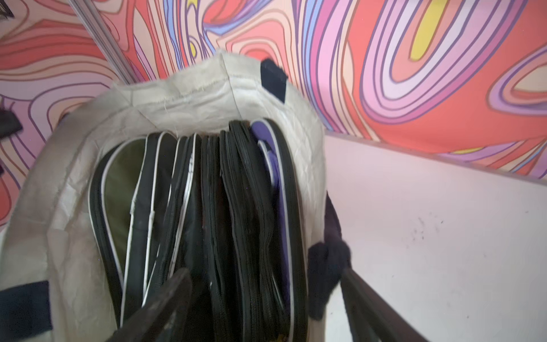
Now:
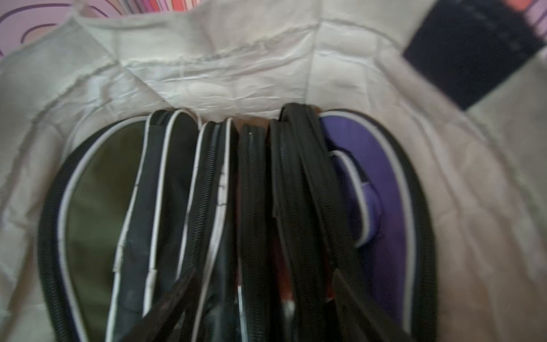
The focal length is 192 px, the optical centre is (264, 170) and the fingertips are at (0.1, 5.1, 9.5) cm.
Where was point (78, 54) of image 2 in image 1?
[113, 102]
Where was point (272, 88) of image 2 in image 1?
[218, 112]
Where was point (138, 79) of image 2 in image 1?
[141, 113]
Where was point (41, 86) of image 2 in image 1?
[91, 119]
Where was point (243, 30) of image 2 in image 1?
[192, 83]
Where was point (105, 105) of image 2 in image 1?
[122, 130]
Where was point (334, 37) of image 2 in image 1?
[237, 82]
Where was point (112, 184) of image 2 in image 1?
[127, 168]
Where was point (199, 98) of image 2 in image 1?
[176, 122]
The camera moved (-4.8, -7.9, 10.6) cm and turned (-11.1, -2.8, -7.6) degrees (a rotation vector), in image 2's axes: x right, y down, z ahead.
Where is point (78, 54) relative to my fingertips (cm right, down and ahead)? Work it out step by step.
In image 1: (113, 102)
Lens distortion: small
Corrected for the turn = (113, 102) rotated by (11.1, 2.8, 7.6) degrees = (126, 39)
Parallax in x = 126 - 78 = 48 px
Pixels from centre = 126 - 264 = -138 px
Depth = (focal length * move right - pixels from centre * move ahead) / parallax = (192 * (-4.8) - (-138) * 10.6) / 48 = (-921.6 - (-1462.8)) / 48 = 541.2 / 48 = 11.3 cm
Right of the camera ~ -11.0 cm
Down from the camera ~ -6.5 cm
Offset = (right, down, depth) - fingertips = (-11.0, -6.5, 11.3) - (0.1, 5.1, 9.5) = (-11.1, -11.6, 1.8) cm
If I closed now, would that point be between the fingertips? no
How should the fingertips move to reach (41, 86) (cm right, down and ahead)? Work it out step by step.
In image 1: (91, 119)
Lens distortion: small
Corrected for the turn = (91, 119) rotated by (11.1, 2.8, 7.6) degrees = (105, 56)
Parallax in x = 105 - 41 = 64 px
Pixels from centre = 105 - 264 = -159 px
Depth = (focal length * move right - pixels from centre * move ahead) / parallax = (192 * (-4.8) - (-159) * 10.6) / 64 = (-921.6 - (-1685.4)) / 64 = 763.8 / 64 = 11.9 cm
Right of the camera ~ -13.9 cm
Down from the camera ~ -5.0 cm
Offset = (right, down, depth) - fingertips = (-13.9, -5.0, 11.9) - (0.1, 5.1, 9.5) = (-14.0, -10.1, 2.4) cm
If I closed now, would that point be between the fingertips? no
